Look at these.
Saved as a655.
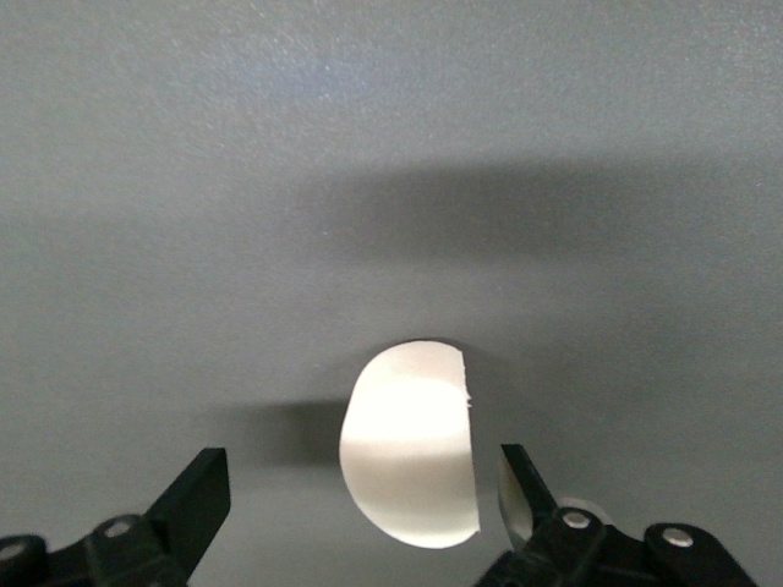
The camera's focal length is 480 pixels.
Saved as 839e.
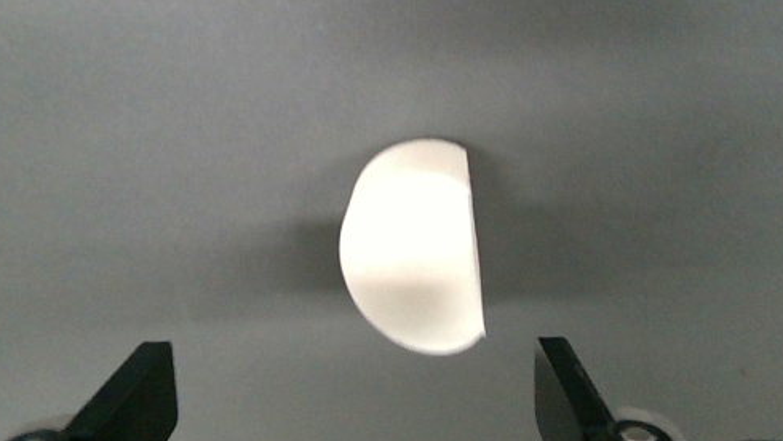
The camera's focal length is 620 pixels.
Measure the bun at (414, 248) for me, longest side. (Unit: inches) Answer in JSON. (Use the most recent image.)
{"value_in": 2.7}
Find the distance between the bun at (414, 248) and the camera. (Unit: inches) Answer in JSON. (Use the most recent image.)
{"value_in": 7.5}
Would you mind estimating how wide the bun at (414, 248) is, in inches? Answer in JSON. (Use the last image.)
{"value_in": 1.7}
